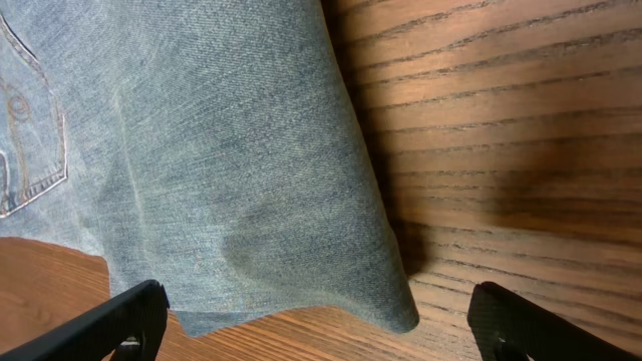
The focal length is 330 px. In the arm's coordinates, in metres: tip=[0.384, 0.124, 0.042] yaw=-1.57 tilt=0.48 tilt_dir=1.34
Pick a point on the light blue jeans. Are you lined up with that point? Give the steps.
Light blue jeans: at (186, 169)
Going straight down, the gripper lands at: (354, 251)
Gap right in the picture ≈ -0.085 m
Gap up in the picture ≈ 0.019 m
Picture right, in the arm's axes = (cos(yaw), sin(yaw)) = (cos(-1.57), sin(-1.57)) = (0.001, -1.000)
Picture up, in the arm's axes = (-sin(yaw), cos(yaw)) = (1.000, 0.001)
Move = gap right × picture right + gap up × picture up = -0.085 × (0.001, -1.000) + 0.019 × (1.000, 0.001) = (0.019, 0.085) m
Target = tip + move = (0.384, 0.124) + (0.019, 0.085) = (0.403, 0.209) m
Distance to move = √(0.019² + 0.085²) = 0.087 m
Lined up (within 0.02 m)? 0.087 ≥ 0.02, so no
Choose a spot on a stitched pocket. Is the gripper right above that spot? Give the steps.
Stitched pocket: at (47, 171)
Going straight down, the gripper lands at: (354, 251)
Gap right in the picture ≈ -0.253 m
Gap up in the picture ≈ -0.010 m (measured parallel to the ground, though from here the point appears above the landing spot)
Picture right, in the arm's axes = (cos(yaw), sin(yaw)) = (cos(-1.57), sin(-1.57)) = (0.001, -1.000)
Picture up, in the arm's axes = (-sin(yaw), cos(yaw)) = (1.000, 0.001)
Move = gap right × picture right + gap up × picture up = -0.253 × (0.001, -1.000) + (-0.010) × (1.000, 0.001) = (-0.010, 0.253) m
Target = tip + move = (0.384, 0.124) + (-0.010, 0.253) = (0.374, 0.377) m
Distance to move = √((-0.010)² + 0.253²) = 0.253 m
Lined up (within 0.02 m)? 0.253 ≥ 0.02, so no
